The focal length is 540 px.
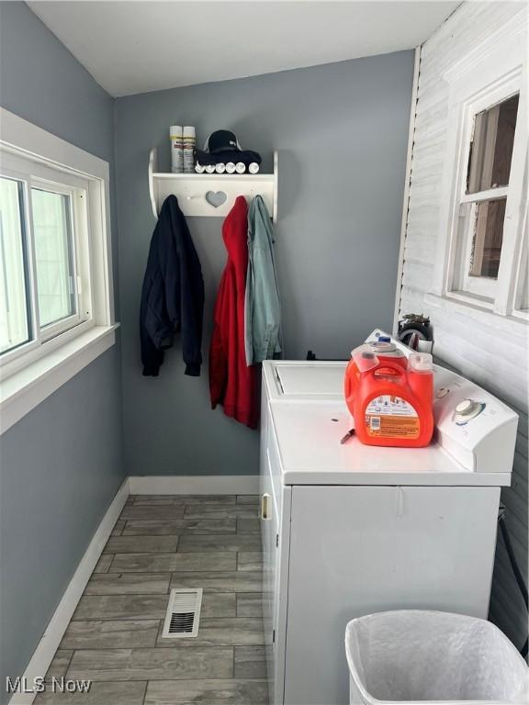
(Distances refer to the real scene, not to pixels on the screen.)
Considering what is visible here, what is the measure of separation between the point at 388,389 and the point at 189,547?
1.49 metres

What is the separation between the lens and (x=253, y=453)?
302 centimetres

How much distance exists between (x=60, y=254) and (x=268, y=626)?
1.66 meters

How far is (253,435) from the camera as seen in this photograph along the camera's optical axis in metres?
3.00

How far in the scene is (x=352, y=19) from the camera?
2.04m

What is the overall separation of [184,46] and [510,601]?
2.25 m

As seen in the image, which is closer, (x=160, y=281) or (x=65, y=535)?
(x=65, y=535)

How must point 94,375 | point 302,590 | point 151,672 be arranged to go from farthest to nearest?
1. point 94,375
2. point 151,672
3. point 302,590

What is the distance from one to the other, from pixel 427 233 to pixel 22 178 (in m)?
1.64

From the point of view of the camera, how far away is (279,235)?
2738 millimetres

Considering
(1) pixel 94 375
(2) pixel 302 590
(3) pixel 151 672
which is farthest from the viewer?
(1) pixel 94 375

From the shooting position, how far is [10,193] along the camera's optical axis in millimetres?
1713

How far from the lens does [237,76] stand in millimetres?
2562

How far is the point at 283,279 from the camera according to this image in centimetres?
279

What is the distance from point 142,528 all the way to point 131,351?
910mm

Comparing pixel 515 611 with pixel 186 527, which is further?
pixel 186 527

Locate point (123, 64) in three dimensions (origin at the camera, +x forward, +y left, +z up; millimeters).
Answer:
(2188, 572, 1168)

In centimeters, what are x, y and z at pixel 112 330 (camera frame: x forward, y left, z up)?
(258, 73, 11)

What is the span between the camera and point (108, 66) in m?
2.18

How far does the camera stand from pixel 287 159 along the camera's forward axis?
2666 mm

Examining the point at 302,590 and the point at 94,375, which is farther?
the point at 94,375

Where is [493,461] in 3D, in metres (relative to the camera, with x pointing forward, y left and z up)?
(1.37, -0.58, -0.28)

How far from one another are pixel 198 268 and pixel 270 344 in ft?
1.72
